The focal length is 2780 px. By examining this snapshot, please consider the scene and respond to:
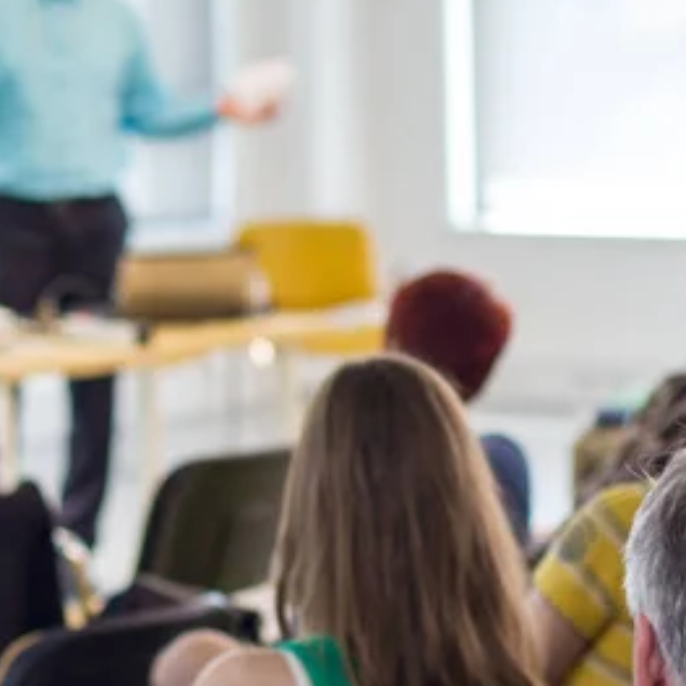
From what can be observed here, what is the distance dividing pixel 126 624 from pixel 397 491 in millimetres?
897

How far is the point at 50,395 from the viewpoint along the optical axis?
394 inches

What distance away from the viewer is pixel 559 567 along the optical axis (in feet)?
10.4

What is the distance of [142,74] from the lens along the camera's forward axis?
820cm

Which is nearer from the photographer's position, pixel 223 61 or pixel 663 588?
pixel 663 588

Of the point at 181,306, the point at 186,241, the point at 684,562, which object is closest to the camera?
the point at 684,562

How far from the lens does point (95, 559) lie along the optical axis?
7.85 metres

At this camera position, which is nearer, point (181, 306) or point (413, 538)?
point (413, 538)

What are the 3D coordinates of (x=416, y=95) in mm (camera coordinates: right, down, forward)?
(284, -964, 10844)

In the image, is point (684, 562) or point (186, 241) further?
point (186, 241)

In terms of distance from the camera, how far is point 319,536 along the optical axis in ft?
9.15

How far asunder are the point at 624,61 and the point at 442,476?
311 inches

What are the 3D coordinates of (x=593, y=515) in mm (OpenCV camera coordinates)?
(281, 193, 3138)

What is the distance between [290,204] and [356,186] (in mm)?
358

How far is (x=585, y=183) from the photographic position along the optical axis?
10.7 m

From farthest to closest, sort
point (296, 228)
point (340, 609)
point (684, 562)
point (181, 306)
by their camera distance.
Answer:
point (296, 228)
point (181, 306)
point (340, 609)
point (684, 562)

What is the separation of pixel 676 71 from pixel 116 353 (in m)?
4.29

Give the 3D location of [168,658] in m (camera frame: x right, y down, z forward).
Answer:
(-0.20, 0.35, 3.12)

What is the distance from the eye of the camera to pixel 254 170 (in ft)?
35.2

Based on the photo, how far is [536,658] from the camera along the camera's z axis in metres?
2.84

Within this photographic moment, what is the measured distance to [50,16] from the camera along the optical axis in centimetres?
804

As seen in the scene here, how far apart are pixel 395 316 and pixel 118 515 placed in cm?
446

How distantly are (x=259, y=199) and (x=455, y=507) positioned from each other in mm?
7981
